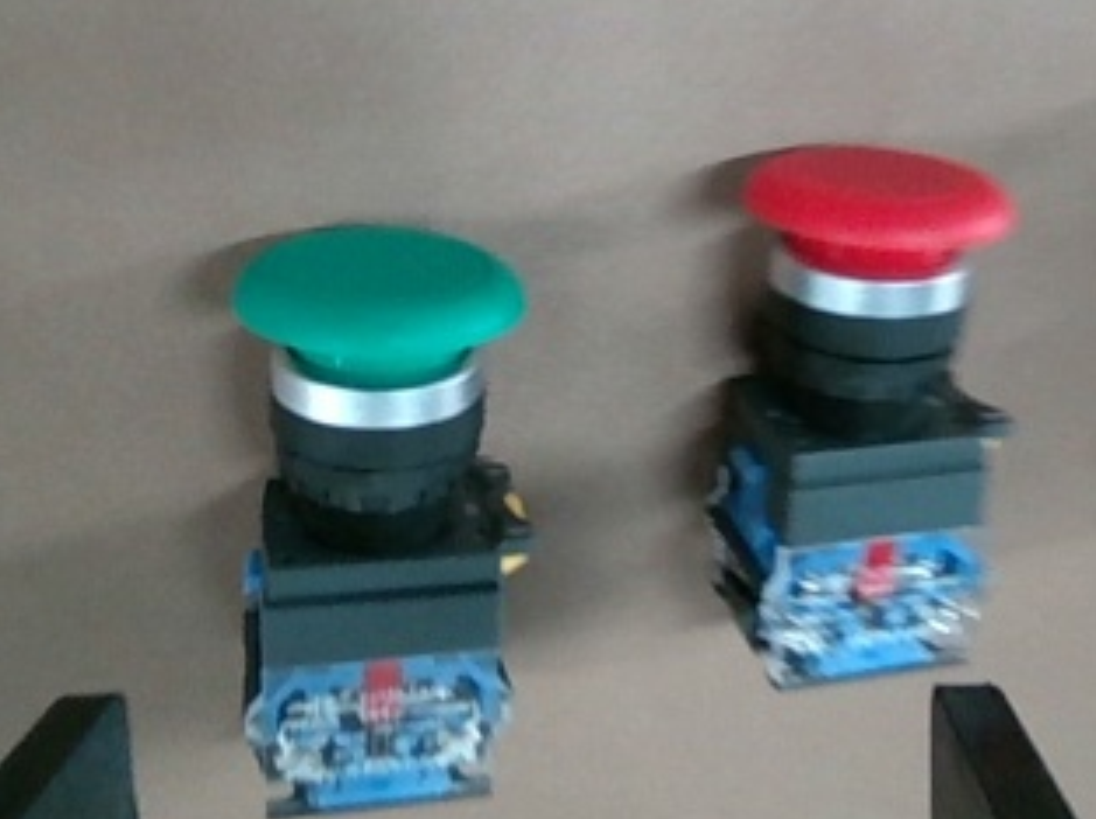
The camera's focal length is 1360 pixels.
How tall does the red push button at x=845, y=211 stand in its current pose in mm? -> 34
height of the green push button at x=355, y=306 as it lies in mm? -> 30
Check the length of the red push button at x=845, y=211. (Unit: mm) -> 36
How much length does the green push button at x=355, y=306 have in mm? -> 37
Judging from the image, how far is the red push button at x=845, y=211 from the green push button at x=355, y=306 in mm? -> 67
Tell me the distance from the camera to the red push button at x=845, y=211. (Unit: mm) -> 185
